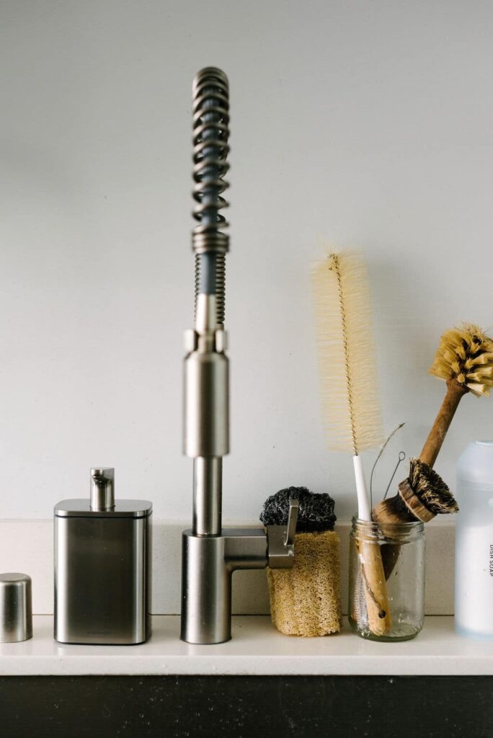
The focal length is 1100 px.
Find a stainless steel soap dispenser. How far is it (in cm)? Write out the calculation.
Position in the image: (101, 566)
Endpoints: (101, 468), (101, 642)
Apparent span = 642 - 468 = 174 px
Real span ≈ 16.7 cm
Distance from the camera = focal length * real span / apparent span = 1100 * 16.7 / 174 = 105.6 cm
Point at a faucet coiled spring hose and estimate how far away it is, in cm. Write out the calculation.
Position in the image: (210, 184)
Endpoints: (210, 66), (218, 323)
Apparent span = sqrt((218 - 210)^2 + (323 - 66)^2) = 257 px
Real span ≈ 21.9 cm
Distance from the camera = focal length * real span / apparent span = 1100 * 21.9 / 257 = 93.7 cm
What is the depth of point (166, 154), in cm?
117.0
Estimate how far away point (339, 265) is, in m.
1.132
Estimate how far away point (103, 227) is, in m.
1.170
